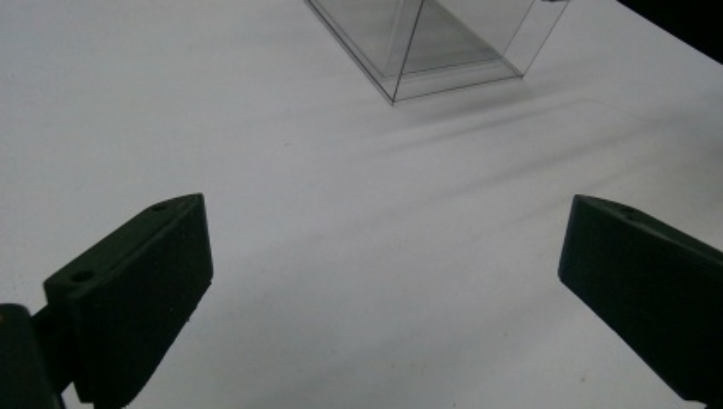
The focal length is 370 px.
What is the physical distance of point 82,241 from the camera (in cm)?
18.1

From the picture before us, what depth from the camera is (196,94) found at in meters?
0.26

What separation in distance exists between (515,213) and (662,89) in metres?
0.31

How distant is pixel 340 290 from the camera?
19.2 cm

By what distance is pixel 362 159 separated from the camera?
25.2cm

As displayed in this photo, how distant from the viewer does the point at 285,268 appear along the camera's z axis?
19.3 cm

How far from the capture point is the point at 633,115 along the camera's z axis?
1.177 ft

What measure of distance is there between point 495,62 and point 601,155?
134 mm

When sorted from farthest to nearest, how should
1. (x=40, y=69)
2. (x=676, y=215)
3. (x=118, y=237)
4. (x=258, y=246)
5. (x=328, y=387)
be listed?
(x=676, y=215) > (x=40, y=69) > (x=258, y=246) > (x=328, y=387) > (x=118, y=237)

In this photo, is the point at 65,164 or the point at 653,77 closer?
the point at 65,164

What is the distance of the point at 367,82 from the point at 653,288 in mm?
267

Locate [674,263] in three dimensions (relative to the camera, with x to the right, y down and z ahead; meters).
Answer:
(0.059, 0.011, 0.069)

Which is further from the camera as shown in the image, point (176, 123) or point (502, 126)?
point (502, 126)

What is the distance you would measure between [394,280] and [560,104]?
0.847ft

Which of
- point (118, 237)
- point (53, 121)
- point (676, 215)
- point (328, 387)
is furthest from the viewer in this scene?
point (676, 215)

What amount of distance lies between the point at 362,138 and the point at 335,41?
0.13 metres

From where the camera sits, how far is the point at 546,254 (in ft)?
0.76

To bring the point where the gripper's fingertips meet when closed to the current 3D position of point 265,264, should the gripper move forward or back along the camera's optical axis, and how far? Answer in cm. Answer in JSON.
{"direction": "forward", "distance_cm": 8.0}

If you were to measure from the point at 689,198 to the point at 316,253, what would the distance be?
0.30 m

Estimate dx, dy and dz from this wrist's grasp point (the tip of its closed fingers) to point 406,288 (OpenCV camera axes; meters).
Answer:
(0.014, 0.043, 0.088)

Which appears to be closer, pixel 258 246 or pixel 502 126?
pixel 258 246

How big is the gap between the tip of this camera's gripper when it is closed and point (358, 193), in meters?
0.12

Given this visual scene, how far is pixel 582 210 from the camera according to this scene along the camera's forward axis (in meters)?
0.09

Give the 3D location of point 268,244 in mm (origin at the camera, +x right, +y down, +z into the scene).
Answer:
(-50, 21, 200)

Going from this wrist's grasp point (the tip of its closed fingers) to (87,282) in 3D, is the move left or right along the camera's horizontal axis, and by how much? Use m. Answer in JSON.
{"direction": "left", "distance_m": 0.051}

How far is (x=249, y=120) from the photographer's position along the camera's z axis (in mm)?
254

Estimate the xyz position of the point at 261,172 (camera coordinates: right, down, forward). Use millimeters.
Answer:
(-62, -20, 228)
